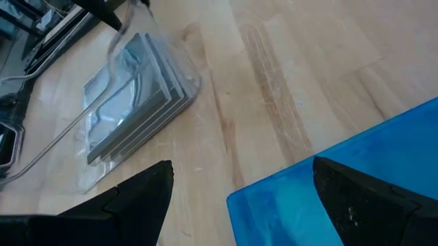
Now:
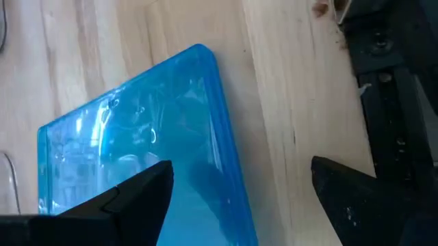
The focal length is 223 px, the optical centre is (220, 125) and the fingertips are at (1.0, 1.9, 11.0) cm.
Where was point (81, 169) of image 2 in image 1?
out of view
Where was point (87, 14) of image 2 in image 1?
[276, 87]
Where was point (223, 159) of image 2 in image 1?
out of view
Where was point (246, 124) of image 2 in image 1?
out of view
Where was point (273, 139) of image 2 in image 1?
out of view
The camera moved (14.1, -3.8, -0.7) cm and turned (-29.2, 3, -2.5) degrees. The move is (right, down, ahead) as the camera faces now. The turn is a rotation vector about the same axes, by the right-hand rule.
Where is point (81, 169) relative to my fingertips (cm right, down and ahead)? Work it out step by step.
Match in image 1: out of view, so can't triangulate
Depth by eye ~ 17.1 cm
Right of the camera ~ -10.9 cm
Down from the camera ~ 3.4 cm
Offset = (right, down, depth) - fingertips = (-10.9, 3.4, 17.1) - (1.0, 1.9, 11.0) = (-11.9, 1.5, 6.1) cm
Between the fingers? no
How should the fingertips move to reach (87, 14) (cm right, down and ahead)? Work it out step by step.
Match in image 1: (276, 87)
Lens distortion: small
Without the rotation = (276, 87) rotated by (29.2, -3, 2.5) degrees = (281, -50)
Parallax in x = 281 - 87 = 194 px
Pixels from centre = 281 - 220 = 61 px
Depth = (focal length * move right - pixels from centre * move ahead) / parallax = (223 * 14.1 - 61 * (-0.7)) / 194 = (3144.3 - (-42.7)) / 194 = 3187 / 194 = 16.4 cm
Right of the camera ~ -9.9 cm
Down from the camera ~ -8.3 cm
Offset = (right, down, depth) - fingertips = (-9.9, -8.3, 16.4) - (1.0, 1.9, 11.0) = (-10.9, -10.2, 5.4) cm
Between the fingers? no
